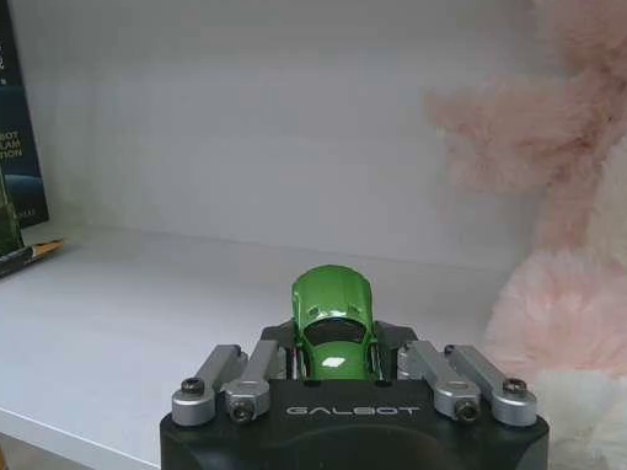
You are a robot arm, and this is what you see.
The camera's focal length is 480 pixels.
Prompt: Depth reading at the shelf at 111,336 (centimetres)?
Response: 31.1 cm

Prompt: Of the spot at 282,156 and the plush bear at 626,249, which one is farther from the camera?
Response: The spot at 282,156

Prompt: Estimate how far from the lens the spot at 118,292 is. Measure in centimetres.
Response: 37.1 cm

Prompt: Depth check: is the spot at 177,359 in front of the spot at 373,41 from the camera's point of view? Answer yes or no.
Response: Yes

